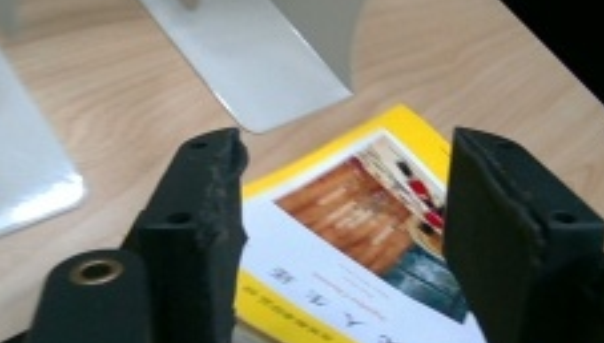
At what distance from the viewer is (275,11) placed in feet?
1.180

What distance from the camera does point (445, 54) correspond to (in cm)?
42.9

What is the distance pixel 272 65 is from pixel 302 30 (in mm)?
41

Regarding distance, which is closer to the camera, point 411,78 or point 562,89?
point 411,78

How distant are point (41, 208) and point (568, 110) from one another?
40.9 centimetres

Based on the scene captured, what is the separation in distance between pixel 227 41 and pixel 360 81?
8.7cm

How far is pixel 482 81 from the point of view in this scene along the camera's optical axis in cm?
43.1

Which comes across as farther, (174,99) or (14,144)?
(174,99)

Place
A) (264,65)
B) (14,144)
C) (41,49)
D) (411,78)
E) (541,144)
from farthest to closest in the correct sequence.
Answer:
1. (541,144)
2. (411,78)
3. (264,65)
4. (41,49)
5. (14,144)

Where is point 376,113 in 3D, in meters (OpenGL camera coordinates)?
(0.045, 0.035, -0.347)

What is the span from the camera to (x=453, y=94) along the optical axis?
40.1 cm

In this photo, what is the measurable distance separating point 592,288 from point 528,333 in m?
0.011

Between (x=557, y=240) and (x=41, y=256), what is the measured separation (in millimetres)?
185

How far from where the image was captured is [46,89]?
0.826ft

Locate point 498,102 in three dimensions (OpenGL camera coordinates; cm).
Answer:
(14.5, 5.1, -42.5)

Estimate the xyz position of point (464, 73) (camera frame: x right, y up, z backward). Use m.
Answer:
(0.119, 0.072, -0.426)

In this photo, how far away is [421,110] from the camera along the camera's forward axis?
37.1cm

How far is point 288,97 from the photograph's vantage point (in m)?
0.318

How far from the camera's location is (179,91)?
0.286 meters

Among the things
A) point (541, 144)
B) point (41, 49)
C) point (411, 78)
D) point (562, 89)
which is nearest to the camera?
point (41, 49)

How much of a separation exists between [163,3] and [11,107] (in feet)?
0.368

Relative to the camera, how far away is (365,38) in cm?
39.0

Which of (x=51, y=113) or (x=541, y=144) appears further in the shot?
(x=541, y=144)
